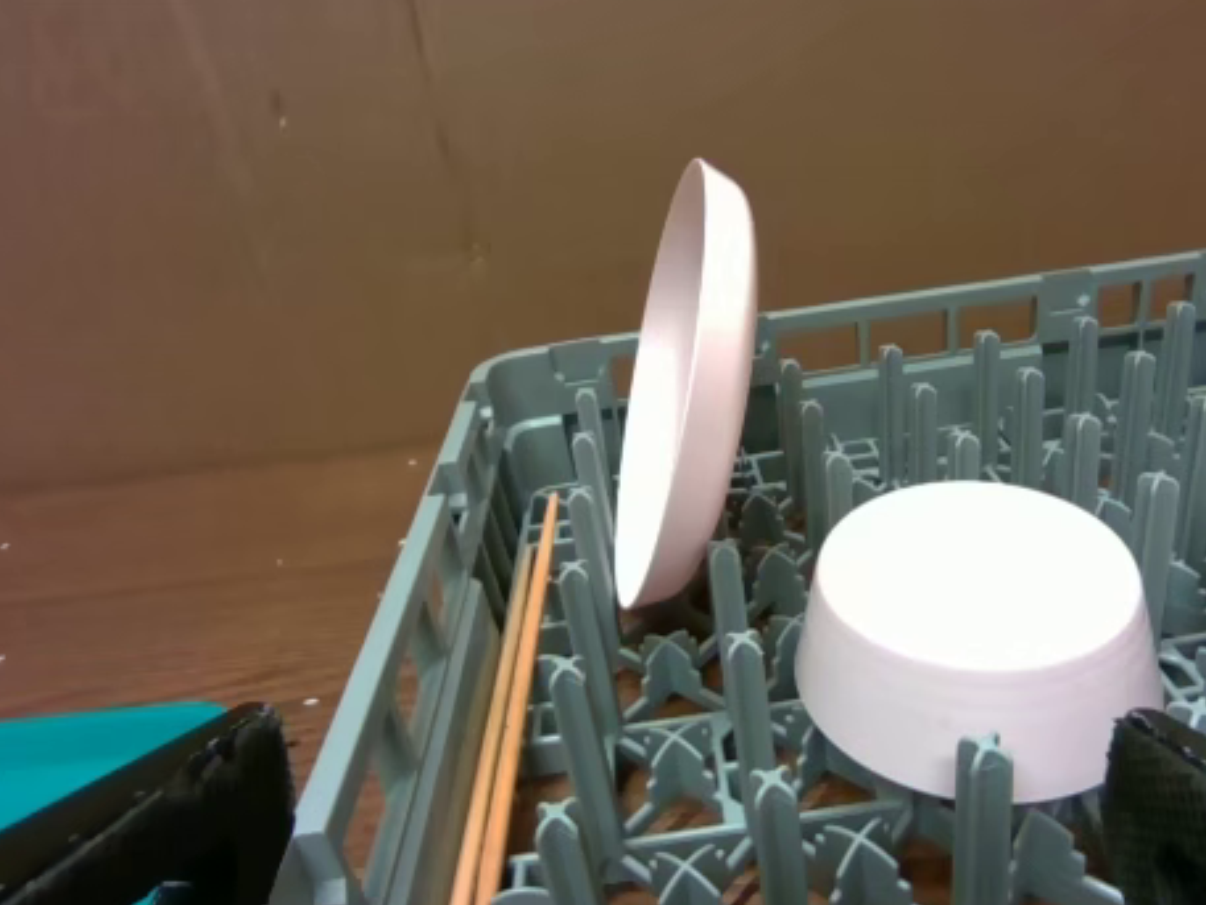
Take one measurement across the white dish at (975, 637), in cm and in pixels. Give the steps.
True span ≈ 10.4 cm
Edge pixels: (800, 642), (1151, 642)
Span in the image = 1151 - 800 = 351 px
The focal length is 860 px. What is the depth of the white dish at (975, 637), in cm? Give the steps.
Depth = focal length · true span / span in the image = 860 · 10.4 / 351 = 25.5 cm
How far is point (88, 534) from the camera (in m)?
0.58
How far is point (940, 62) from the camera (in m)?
0.54
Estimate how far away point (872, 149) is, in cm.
56.3
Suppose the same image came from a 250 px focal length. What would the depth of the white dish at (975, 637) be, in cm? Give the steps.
Depth = focal length · true span / span in the image = 250 · 10.4 / 351 = 7.4 cm
